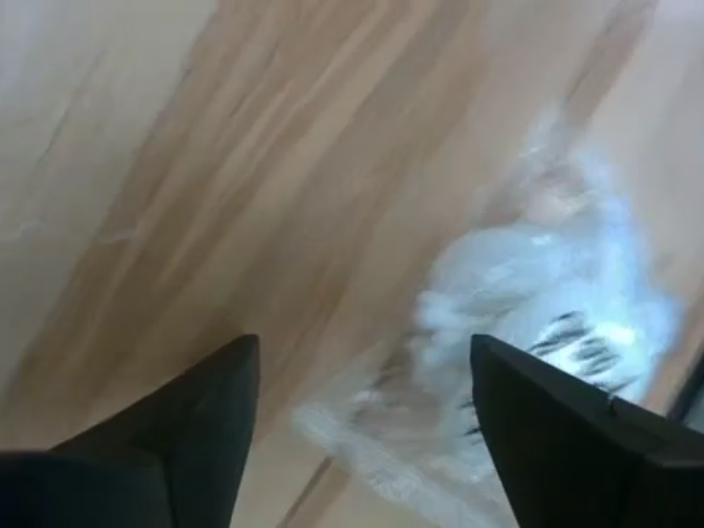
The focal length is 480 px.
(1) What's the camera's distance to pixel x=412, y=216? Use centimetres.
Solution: 12.6cm.
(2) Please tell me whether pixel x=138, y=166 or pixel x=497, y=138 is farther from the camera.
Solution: Pixel x=497, y=138.
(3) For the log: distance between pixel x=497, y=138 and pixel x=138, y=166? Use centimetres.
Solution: 9.4cm.
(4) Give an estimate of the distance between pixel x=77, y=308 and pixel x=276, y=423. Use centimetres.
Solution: 5.5cm.
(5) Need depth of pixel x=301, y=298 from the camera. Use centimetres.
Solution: 11.6cm.
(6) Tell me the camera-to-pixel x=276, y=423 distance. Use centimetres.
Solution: 11.9cm.
